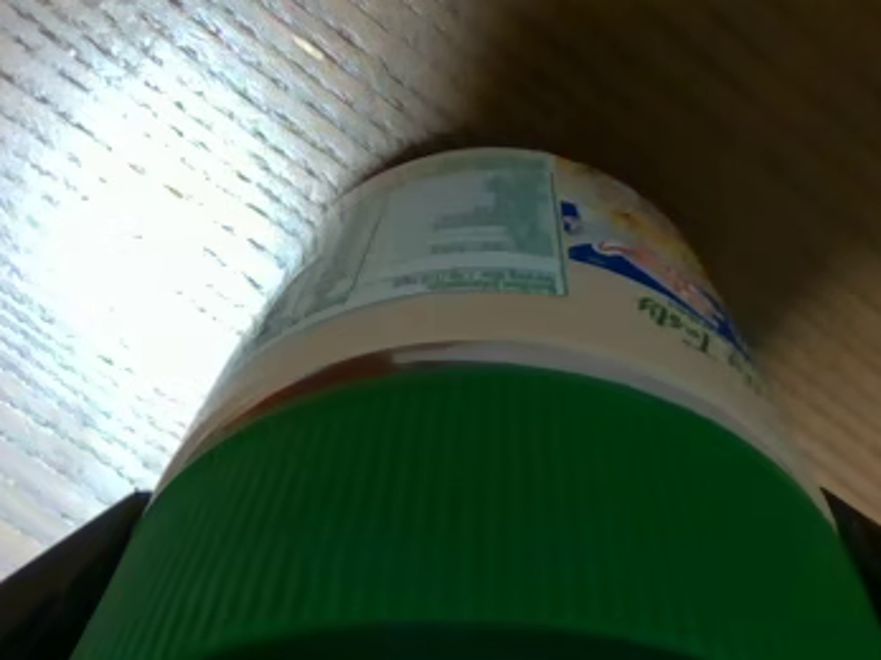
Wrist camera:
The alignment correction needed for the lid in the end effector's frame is 0.0 in right and 1.2 in up.
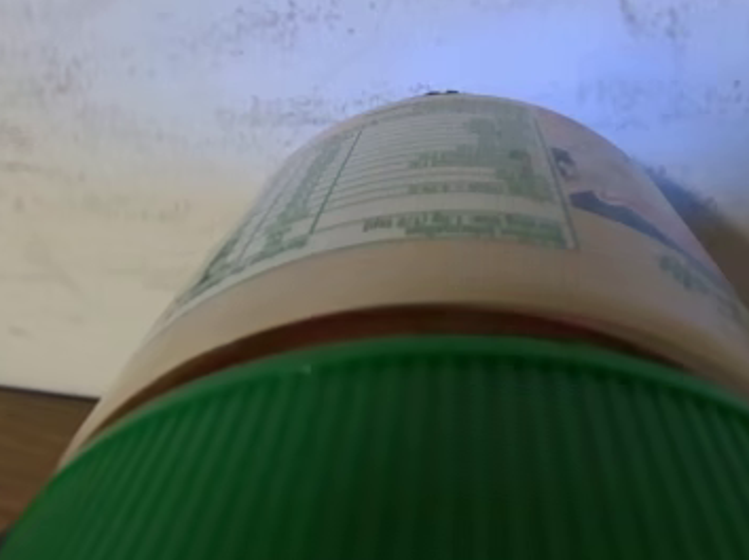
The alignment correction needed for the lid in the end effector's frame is 0.0 in left and 1.3 in up.
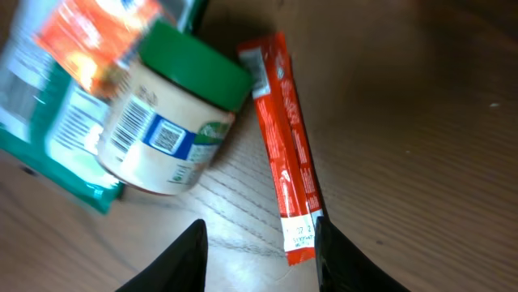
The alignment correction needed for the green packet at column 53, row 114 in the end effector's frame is 6.2 in left and 0.4 in up.
